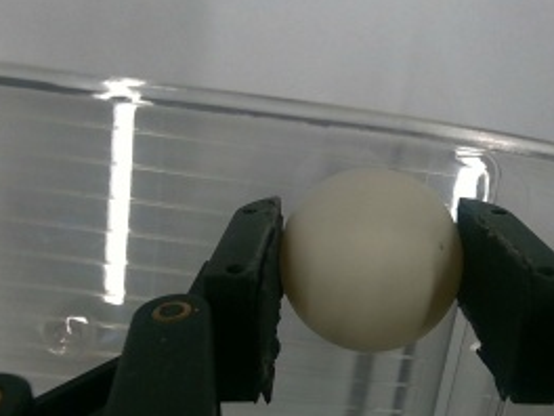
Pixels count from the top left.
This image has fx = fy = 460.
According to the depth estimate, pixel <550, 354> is 68 mm from the camera.
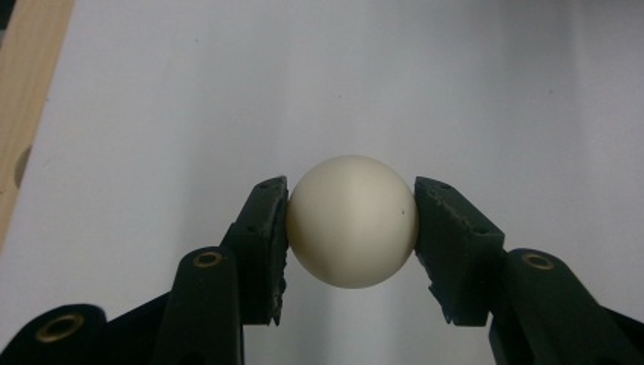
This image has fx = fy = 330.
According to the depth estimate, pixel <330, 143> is 226 mm from the camera.
